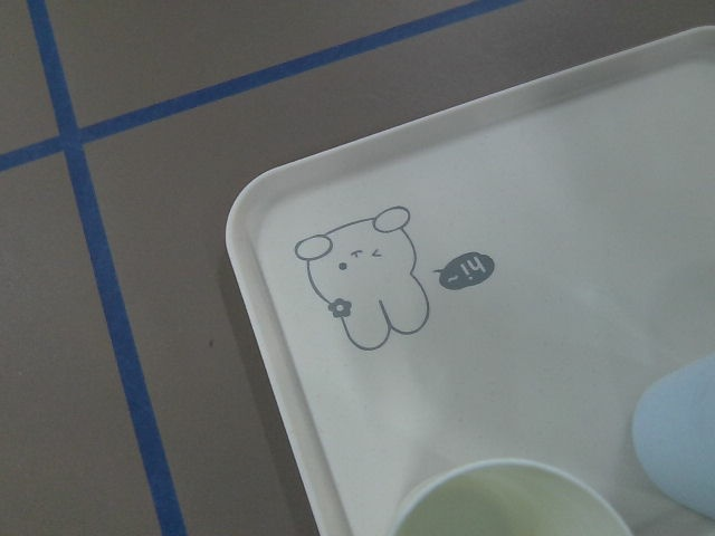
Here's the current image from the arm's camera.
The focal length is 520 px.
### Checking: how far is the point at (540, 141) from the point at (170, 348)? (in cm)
21.4

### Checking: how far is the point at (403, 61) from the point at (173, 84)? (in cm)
12.8

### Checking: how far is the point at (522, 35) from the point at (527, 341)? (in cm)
17.7

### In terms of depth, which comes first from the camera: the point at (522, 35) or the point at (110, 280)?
point at (110, 280)

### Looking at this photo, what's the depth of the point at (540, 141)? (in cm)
27.4

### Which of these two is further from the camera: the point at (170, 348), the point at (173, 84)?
point at (173, 84)

